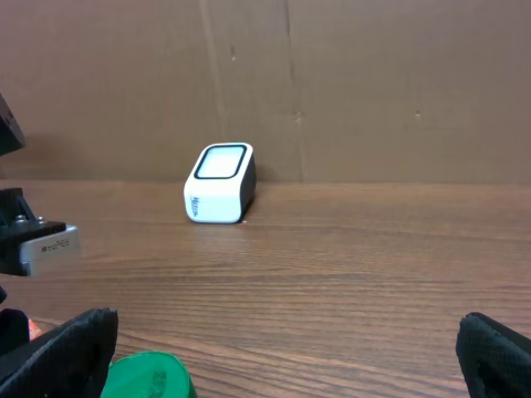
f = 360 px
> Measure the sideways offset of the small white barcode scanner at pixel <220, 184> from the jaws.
10.0cm left
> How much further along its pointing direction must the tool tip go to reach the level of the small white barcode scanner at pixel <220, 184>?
approx. 41.0cm
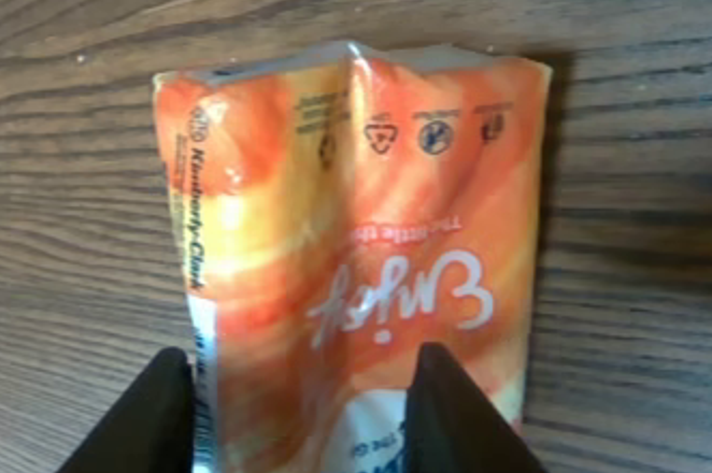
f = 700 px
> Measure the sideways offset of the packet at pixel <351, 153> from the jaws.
0.9cm right
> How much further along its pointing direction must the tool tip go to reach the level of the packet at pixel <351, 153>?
approx. 1.1cm
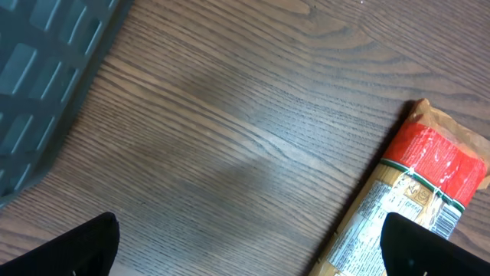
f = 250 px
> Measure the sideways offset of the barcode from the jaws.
17.3cm right
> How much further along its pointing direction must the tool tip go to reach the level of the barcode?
approx. 8.8cm
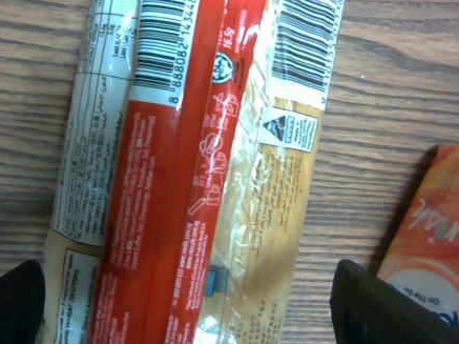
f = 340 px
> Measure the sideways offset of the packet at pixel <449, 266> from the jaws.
9.1cm right
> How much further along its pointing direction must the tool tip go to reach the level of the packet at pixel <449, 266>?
approx. 1.6cm
